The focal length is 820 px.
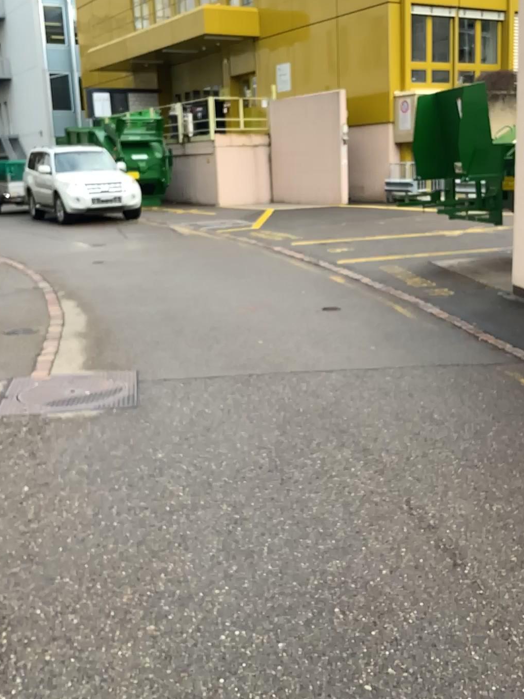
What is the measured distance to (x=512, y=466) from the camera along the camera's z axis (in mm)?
4002

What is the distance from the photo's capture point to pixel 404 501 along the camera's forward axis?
366cm

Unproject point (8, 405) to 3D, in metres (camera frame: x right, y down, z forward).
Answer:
(-1.49, 0.33, 4.93)

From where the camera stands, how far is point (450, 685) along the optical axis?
2436mm

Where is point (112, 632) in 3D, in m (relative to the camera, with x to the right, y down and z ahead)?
(-0.49, 0.93, 2.75)

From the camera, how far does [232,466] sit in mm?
4051

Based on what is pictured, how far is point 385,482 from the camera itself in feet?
12.7

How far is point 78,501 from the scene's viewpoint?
3.73 meters

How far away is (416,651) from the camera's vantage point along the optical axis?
2.60 metres

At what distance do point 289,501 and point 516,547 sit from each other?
3.26ft

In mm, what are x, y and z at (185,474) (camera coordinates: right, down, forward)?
(-364, 600, 3984)

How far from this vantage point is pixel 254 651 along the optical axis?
2624 millimetres

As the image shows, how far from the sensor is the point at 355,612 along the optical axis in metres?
2.81
